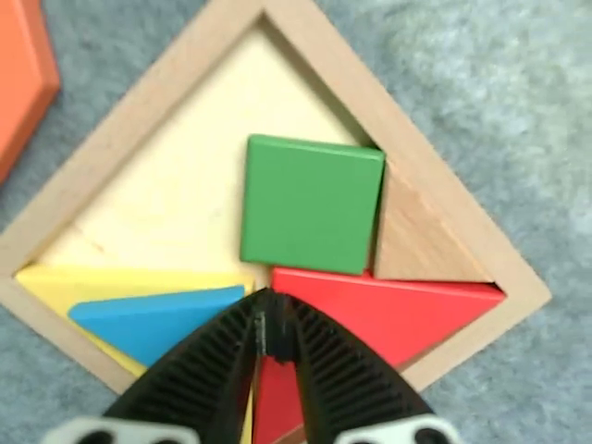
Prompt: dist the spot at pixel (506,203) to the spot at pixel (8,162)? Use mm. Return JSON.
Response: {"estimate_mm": 137}

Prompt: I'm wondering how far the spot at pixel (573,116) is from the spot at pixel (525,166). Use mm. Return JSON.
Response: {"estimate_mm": 17}

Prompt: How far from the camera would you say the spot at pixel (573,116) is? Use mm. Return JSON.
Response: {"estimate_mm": 112}

